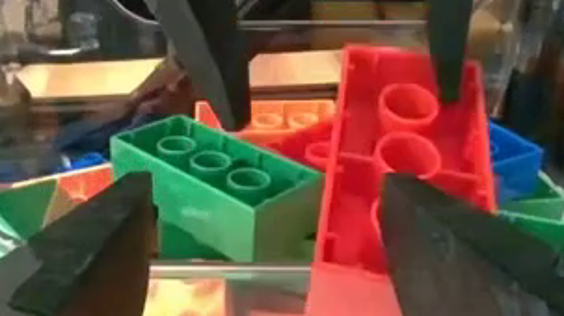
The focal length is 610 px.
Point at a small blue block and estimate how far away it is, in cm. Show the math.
Pixel: (516, 155)
Endpoints: (516, 134), (516, 197)
Apparent span = 197 - 134 = 63 px
Real span ~ 2.6 cm
Distance from the camera = focal length * real span / apparent span = 610 * 2.6 / 63 = 25.2 cm
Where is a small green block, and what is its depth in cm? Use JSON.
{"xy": [239, 194], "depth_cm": 15.6}
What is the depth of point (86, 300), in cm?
6.8
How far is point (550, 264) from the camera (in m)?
0.068
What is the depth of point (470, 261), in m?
0.073
